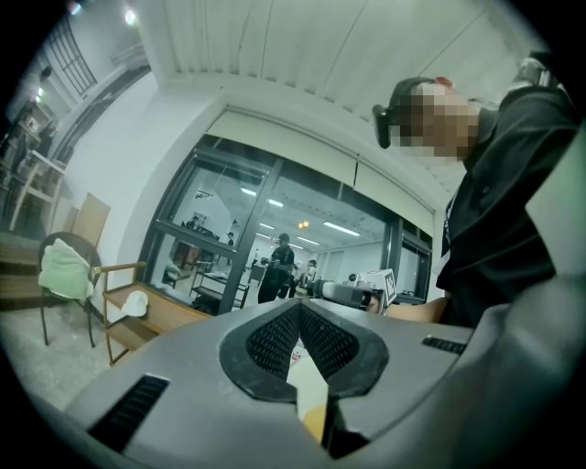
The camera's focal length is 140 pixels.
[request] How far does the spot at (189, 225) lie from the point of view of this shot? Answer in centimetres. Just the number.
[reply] 113.2
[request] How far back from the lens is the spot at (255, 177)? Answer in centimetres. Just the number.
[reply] 126.8
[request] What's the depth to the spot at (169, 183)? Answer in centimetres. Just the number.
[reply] 99.3
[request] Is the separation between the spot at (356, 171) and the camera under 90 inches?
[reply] yes
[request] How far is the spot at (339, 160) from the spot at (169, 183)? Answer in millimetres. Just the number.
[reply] 1772
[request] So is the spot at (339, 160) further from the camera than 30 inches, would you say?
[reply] yes
